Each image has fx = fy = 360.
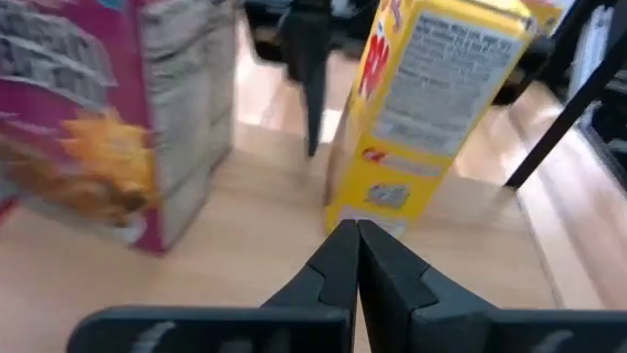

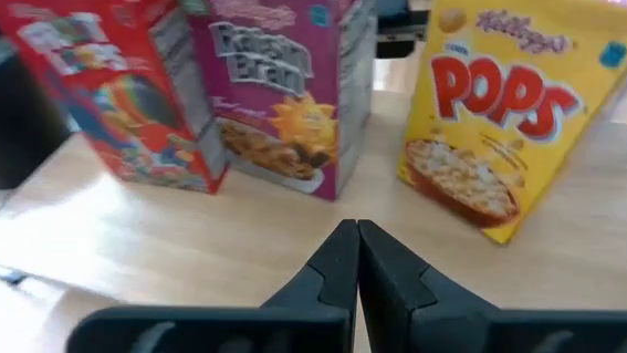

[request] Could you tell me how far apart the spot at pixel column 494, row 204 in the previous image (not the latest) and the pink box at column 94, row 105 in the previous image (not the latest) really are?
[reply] 227 mm
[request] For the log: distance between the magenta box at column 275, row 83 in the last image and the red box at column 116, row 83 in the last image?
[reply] 76 mm
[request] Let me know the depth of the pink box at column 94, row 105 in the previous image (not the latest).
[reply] 115 mm
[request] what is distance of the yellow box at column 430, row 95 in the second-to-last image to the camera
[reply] 120 mm
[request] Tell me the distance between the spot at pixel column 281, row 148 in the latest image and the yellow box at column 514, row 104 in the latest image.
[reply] 113 mm
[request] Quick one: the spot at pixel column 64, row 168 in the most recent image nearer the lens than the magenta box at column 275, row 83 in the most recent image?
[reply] nope
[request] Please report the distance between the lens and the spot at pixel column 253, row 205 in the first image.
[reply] 195 mm
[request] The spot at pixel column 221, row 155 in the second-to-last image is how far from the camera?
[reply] 212 mm
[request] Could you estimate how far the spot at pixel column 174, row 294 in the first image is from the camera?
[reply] 153 mm
